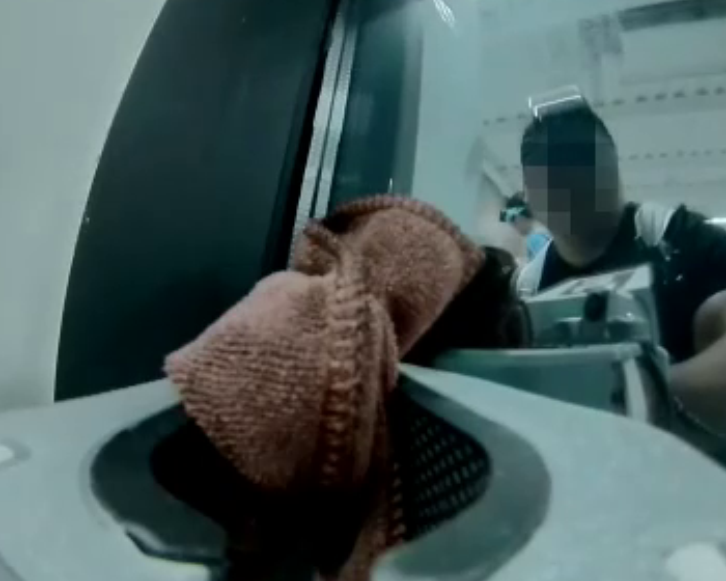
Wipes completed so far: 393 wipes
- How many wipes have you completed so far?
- 393 wipes
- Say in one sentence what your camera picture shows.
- A bunched reddish-brown cloth is held up close to a shiny reflective surface, in which a person with a blurred-out face can be seen.
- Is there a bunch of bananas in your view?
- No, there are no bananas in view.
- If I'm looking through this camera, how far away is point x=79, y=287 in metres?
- 0.098 meters
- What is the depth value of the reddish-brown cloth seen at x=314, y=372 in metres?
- 0.070 meters
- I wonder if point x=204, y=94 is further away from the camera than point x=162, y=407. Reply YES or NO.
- YES
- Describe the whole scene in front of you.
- A folded, ribbed cloth with a stitched edge sits at the front of a pale gripper with a dark opening. Behind it is a glossy surface beside a tall dark panel and a pale wall. The surface reflects a person in a dark top whose face is pixelated, along with a bright room behind them.
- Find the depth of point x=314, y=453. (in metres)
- 0.075 meters
